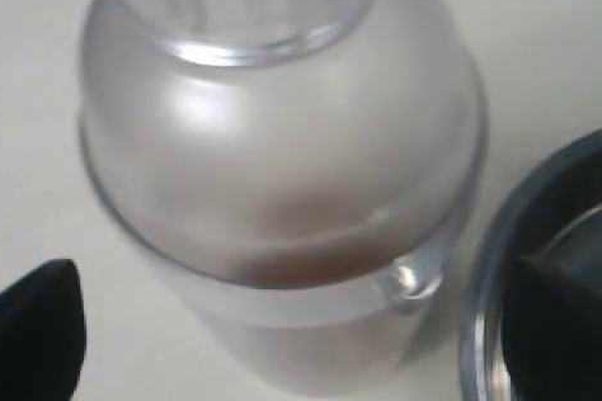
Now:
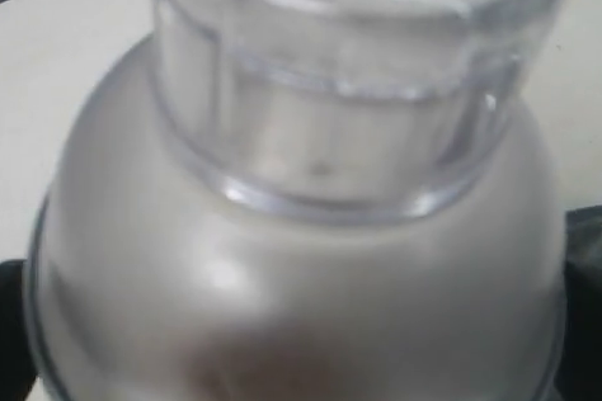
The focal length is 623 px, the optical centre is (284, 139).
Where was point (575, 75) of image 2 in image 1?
out of view
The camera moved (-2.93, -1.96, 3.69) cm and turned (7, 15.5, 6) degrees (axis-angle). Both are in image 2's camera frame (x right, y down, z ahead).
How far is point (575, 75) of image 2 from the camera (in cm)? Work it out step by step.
Match in image 1: out of view, so can't triangulate
Depth by eye ≈ 37.1 cm
